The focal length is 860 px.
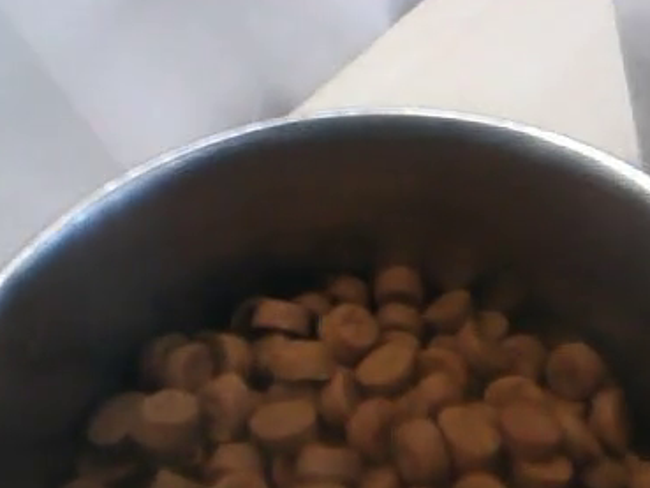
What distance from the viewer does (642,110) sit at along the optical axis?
37.0 cm

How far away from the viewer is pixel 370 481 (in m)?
0.087

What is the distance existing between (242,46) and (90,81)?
0.088 meters

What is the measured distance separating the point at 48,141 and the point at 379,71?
7.65 inches

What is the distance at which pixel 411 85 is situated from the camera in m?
0.508

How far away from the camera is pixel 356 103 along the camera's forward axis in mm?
519

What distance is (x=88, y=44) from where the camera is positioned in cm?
44.5

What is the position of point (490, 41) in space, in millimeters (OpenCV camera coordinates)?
(97, -119, 504)

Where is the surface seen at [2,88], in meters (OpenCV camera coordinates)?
(-0.153, -0.074, 0.432)

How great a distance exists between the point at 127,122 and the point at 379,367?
40.4cm

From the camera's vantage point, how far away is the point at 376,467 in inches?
3.53

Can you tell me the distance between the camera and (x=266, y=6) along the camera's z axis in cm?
49.2

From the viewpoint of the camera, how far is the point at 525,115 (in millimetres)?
455

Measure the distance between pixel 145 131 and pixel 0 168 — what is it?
0.077m

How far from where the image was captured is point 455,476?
87 millimetres

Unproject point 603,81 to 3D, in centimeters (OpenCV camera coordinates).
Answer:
(14.6, -8.5, 44.6)

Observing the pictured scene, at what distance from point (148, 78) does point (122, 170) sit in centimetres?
5.5

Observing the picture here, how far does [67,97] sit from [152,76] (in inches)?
1.80
